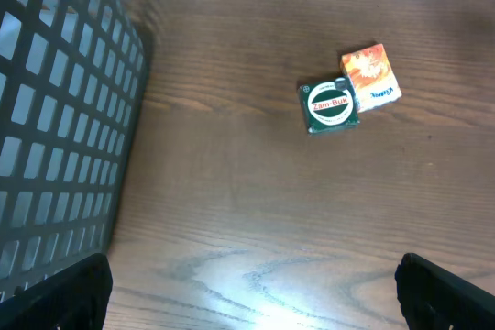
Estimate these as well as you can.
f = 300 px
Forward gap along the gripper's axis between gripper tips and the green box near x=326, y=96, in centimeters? around 30.2 cm
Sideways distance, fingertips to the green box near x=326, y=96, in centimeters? right 9.5 cm
